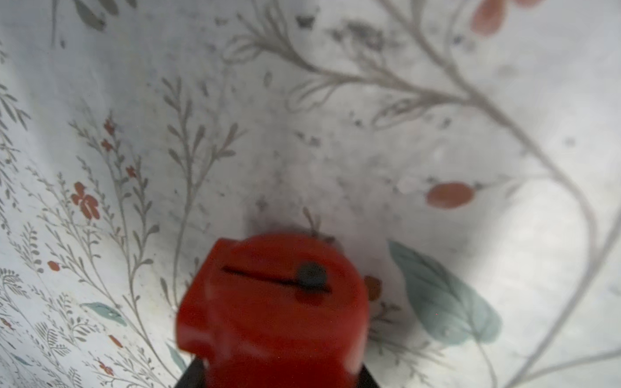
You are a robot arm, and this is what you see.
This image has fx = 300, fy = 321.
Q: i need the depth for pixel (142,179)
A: 9 cm
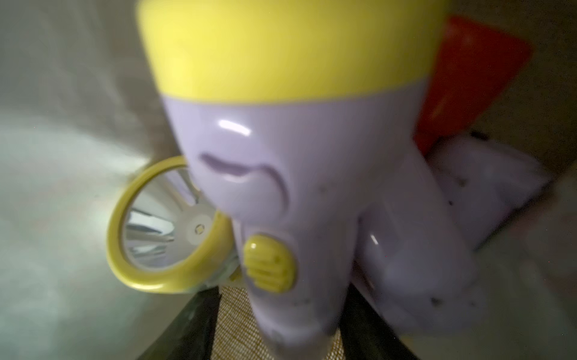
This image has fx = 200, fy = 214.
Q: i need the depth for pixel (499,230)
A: 9 cm
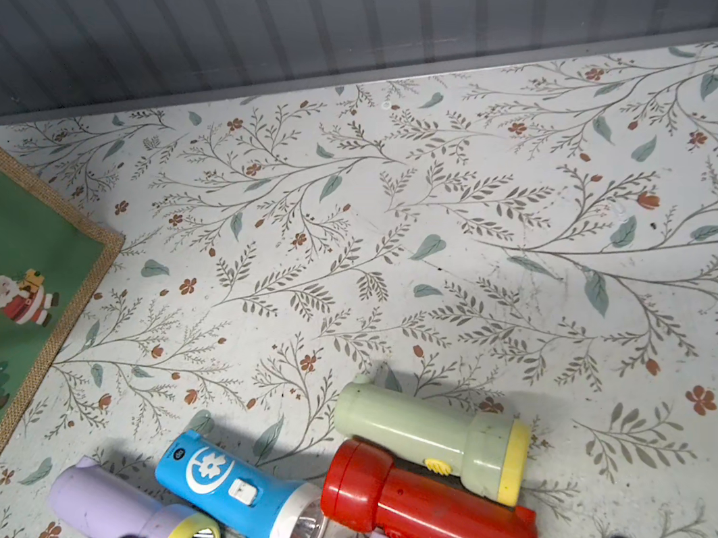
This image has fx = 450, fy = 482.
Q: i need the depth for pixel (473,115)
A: 43 cm
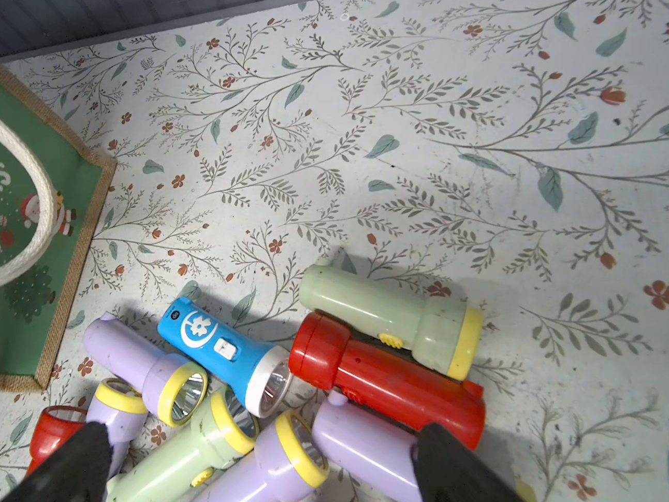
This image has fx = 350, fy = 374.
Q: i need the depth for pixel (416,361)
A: 26 cm
